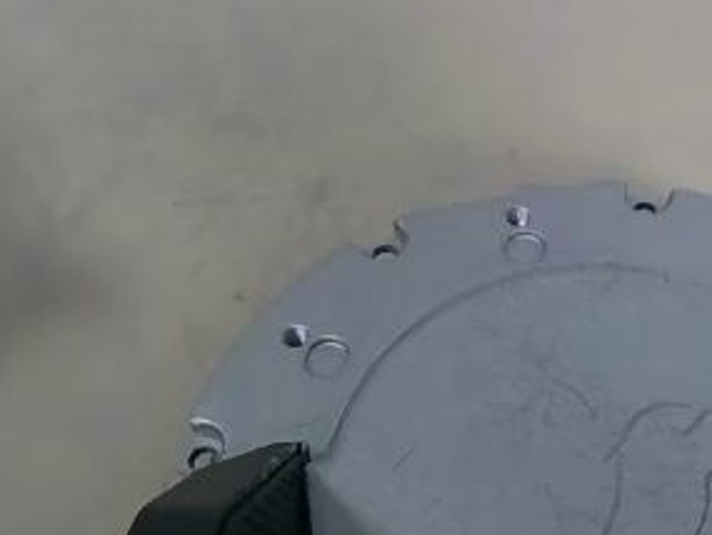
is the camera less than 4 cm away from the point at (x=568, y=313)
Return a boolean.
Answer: false
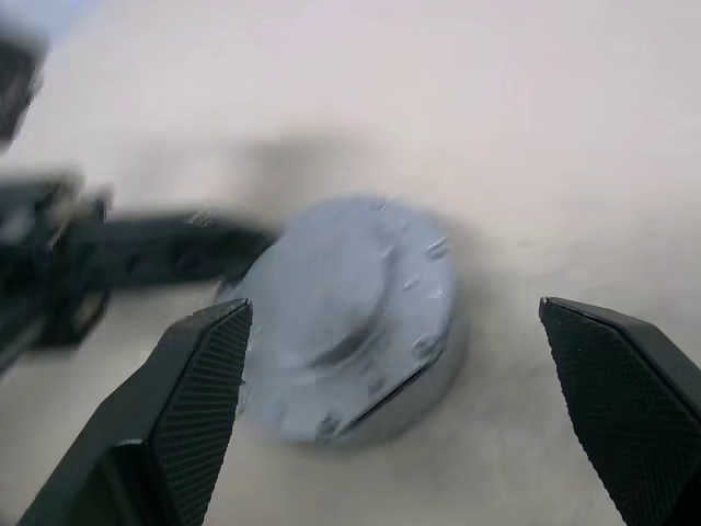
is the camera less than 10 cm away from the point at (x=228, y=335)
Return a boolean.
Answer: true
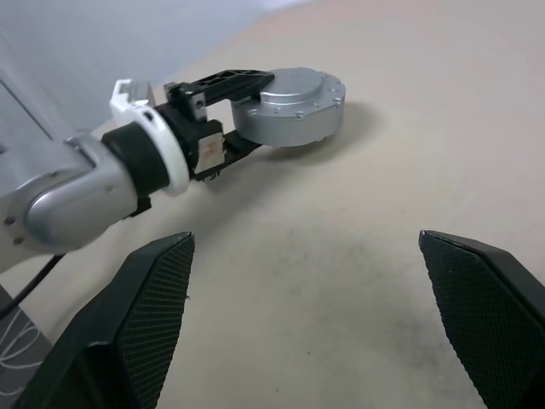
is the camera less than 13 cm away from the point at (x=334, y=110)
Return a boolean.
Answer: false
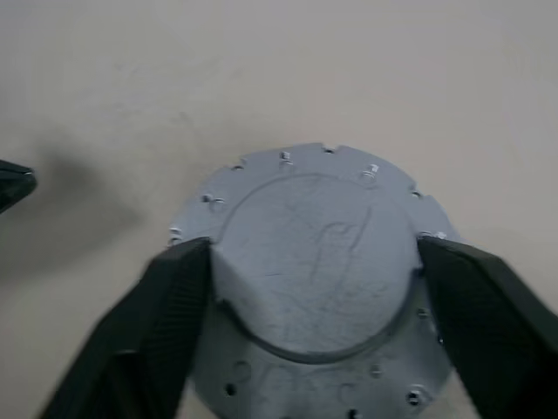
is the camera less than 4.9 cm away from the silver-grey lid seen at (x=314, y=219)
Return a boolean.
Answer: false
